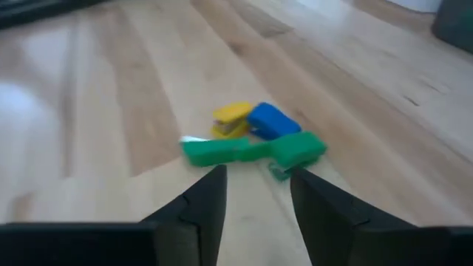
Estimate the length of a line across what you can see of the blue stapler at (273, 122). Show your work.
Real size: about 2.4 cm
Edge pixels: (263, 138), (281, 112)
Apparent size = sqrt((281 - 263)^2 + (138 - 112)^2) = 32 px
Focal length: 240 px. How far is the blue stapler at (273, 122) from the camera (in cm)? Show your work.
Depth = focal length * real size / apparent size = 240 * 2.4 / 32 = 18.0 cm
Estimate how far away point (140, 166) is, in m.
0.19
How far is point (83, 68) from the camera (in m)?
0.29
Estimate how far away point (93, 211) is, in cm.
16.6
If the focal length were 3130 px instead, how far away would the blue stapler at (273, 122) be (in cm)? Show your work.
Depth = focal length * real size / apparent size = 3130 * 2.4 / 32 = 234.8 cm
